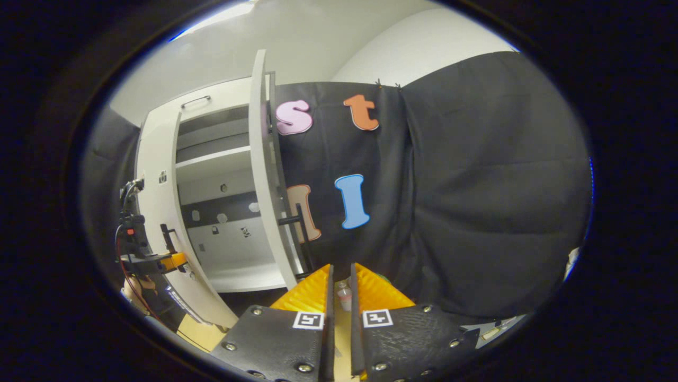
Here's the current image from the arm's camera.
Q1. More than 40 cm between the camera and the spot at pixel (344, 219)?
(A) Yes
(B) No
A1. (A)

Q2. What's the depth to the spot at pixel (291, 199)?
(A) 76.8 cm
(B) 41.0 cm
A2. (A)

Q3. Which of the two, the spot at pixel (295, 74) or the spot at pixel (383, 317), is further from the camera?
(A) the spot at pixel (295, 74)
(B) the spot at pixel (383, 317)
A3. (A)

